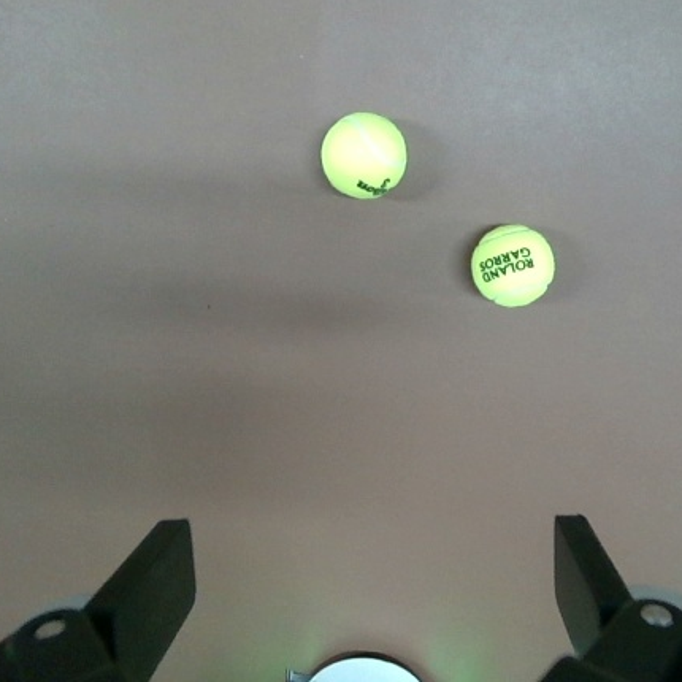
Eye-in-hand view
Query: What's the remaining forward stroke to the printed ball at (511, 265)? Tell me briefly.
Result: Approximately 329 millimeters.
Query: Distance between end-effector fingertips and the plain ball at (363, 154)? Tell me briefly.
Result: The plain ball at (363, 154) is 349 millimeters away.
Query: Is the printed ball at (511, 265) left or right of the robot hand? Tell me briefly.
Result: For the printed ball at (511, 265), it's right.
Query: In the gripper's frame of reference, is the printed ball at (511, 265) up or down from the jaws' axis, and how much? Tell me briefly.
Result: Move 52 millimeters up.
